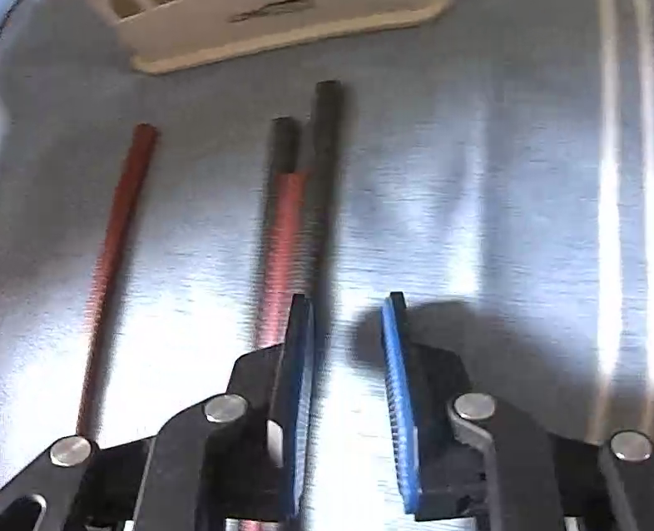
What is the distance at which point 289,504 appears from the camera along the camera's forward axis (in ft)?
0.24

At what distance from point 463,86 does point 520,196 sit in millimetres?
43

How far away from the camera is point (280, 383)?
91mm

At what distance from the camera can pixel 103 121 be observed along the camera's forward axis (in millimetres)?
190

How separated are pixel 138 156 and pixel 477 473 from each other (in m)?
0.16

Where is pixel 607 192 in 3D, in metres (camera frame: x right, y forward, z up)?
(0.079, 0.128, 0.018)

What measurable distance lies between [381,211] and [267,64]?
0.248 ft

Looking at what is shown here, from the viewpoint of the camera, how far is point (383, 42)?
6.55 inches

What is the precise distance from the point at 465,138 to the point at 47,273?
0.16m

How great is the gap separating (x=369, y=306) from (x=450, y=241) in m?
0.03

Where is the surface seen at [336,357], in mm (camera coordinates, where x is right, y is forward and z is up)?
(2, 138, -25)

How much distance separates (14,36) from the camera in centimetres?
20.9

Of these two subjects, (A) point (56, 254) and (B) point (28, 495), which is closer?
(B) point (28, 495)

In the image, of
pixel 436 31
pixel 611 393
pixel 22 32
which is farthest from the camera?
pixel 22 32

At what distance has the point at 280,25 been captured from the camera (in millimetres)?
171

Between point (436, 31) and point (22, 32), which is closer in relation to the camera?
point (436, 31)

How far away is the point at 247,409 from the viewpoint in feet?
0.28

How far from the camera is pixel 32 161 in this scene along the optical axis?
0.634ft

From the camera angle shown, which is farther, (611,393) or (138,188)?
(138,188)

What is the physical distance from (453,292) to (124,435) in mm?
110

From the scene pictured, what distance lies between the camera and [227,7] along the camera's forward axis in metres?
0.16

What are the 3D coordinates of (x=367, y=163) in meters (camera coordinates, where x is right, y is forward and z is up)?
(0.012, 0.154, 0.031)

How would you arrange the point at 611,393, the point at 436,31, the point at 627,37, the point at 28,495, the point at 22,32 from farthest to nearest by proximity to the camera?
the point at 22,32 → the point at 436,31 → the point at 627,37 → the point at 611,393 → the point at 28,495
